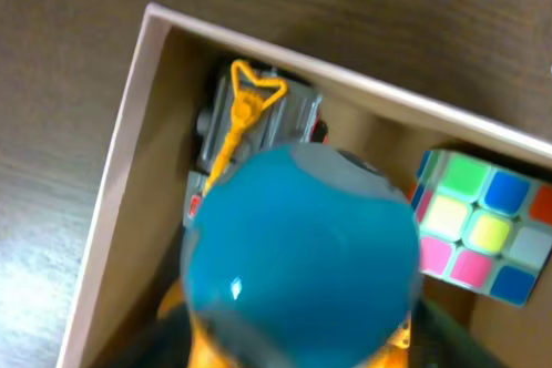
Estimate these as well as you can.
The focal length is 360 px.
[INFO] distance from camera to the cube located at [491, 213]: 6.2 in.
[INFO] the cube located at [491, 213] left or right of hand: Right.
